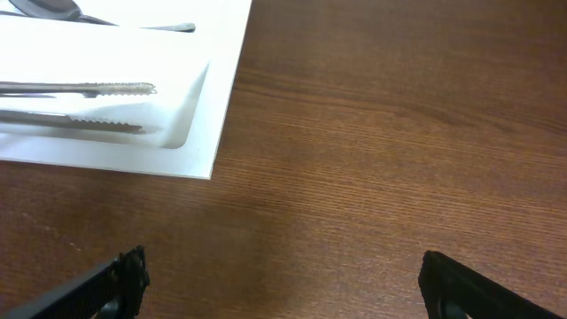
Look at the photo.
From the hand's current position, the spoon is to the left.
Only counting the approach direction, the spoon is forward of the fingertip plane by 24 centimeters.
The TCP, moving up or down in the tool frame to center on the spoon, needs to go 9 centimeters up.
